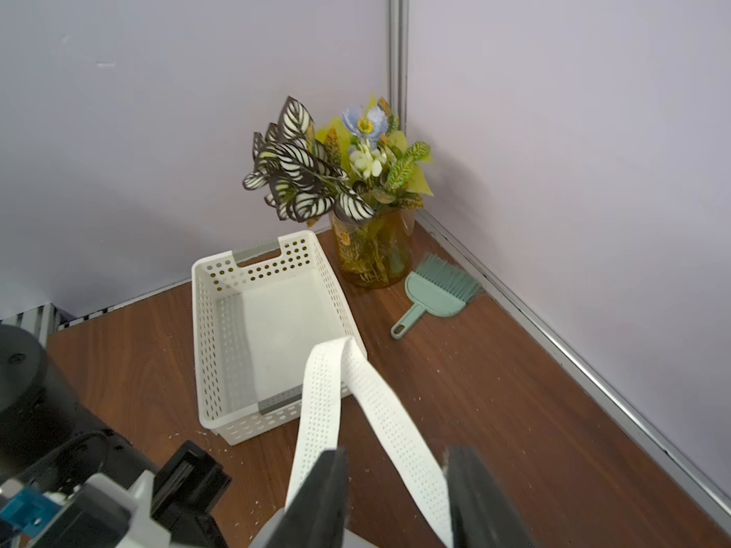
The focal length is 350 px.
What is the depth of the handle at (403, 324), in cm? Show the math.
Actual size ≈ 7.6 cm
Opposite edges: (392, 336), (422, 305)
Size in the image = √((422 - 392)² + (336 - 305)²) = 43 px
Depth = focal length × actual size / size in the image = 350 × 7.6 / 43 = 61.9 cm
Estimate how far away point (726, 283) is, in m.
0.339
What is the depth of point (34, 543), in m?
0.134
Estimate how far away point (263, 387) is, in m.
0.540
